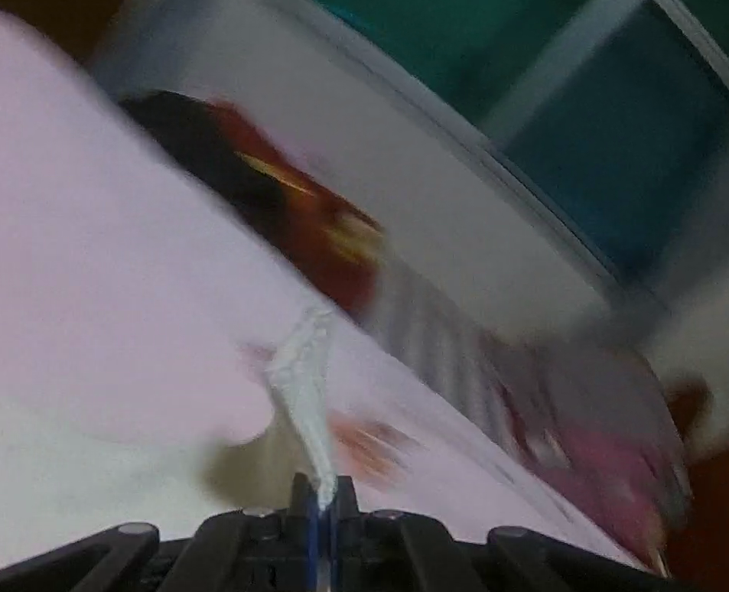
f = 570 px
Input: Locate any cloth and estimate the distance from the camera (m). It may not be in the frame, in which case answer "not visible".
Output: (56,469), 0.20m
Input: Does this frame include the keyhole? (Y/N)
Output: N
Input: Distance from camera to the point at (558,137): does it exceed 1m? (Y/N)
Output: Y
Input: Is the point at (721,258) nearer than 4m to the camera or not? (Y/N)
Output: Y
